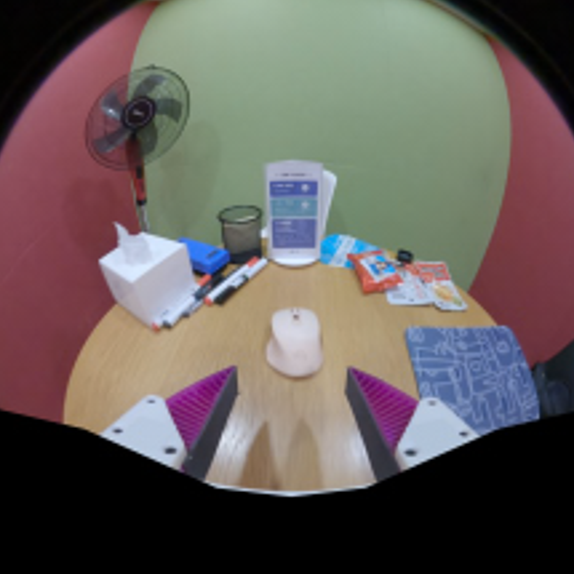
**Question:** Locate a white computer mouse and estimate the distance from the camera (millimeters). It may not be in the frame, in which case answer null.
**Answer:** (295, 340), 279 mm

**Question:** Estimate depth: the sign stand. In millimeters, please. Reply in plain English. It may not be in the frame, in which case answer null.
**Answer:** It's about 419 mm away.

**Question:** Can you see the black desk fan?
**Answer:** yes

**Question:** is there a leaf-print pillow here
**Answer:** no

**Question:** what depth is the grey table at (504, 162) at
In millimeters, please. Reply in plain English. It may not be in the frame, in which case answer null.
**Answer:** null

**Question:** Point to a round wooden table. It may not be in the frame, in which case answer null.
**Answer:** (153, 361)

